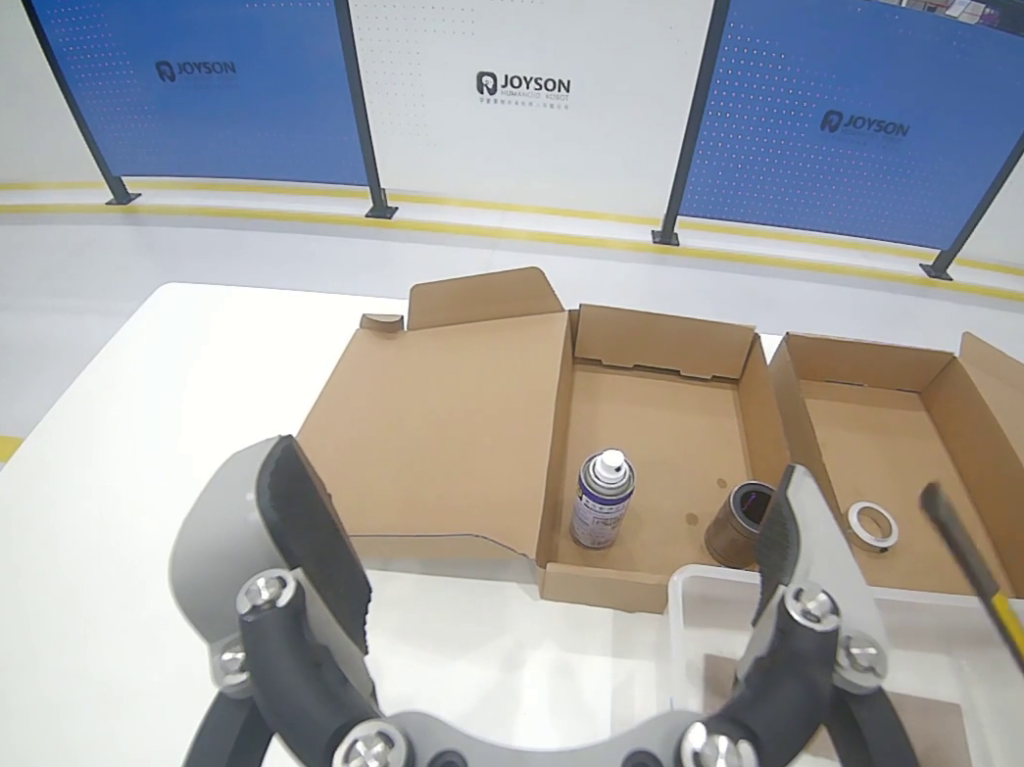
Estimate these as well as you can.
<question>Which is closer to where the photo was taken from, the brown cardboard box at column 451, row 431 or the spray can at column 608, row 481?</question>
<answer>the spray can</answer>
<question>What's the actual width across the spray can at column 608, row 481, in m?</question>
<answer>0.041 m</answer>
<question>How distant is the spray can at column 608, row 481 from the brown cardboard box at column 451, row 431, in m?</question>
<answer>0.173 m</answer>
